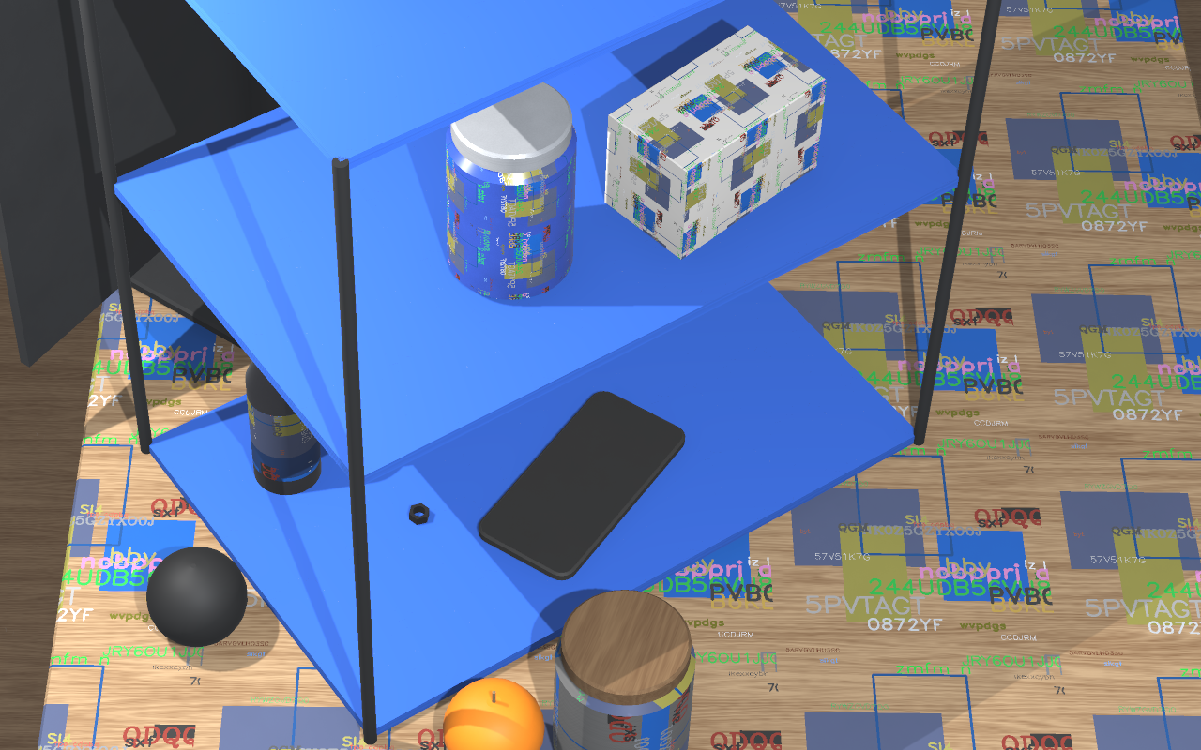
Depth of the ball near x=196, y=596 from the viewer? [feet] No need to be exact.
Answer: 6 ft
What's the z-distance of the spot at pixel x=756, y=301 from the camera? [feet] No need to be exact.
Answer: 7 ft
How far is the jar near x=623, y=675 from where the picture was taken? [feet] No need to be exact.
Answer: 6 ft
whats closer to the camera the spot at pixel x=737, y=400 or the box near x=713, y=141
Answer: the box near x=713, y=141
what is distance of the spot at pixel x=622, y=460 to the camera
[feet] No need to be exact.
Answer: 7 ft
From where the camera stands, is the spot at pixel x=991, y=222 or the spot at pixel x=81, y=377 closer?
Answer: the spot at pixel x=991, y=222
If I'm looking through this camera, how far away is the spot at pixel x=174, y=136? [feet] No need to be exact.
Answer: 7 ft
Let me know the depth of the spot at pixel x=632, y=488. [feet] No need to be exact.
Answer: 7 ft
